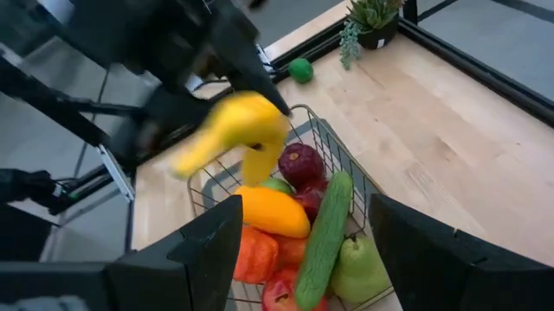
Input: Tool tip moves 0.4 meters along its heading. Still short of the cucumber afterwards? Write 1 for yes and 0 for no.
Output: 0
Input: lateral offset of the cucumber from the gripper fingers in m? A rough figure will do. Reply in plain English.
Output: Estimate: 0.04 meters to the right.
Input: What's the left-right and up-down distance between where the gripper is pointing and the yellow banana in m? A rough figure will do. Reply in plain English.
Output: Move 0.03 meters to the left and 0.01 meters up.
Input: From the fingertips, how far forward (along the gripper axis) is the yellow banana in m? A rough figure will do. Reply in plain English.
Output: 0.08 meters forward.
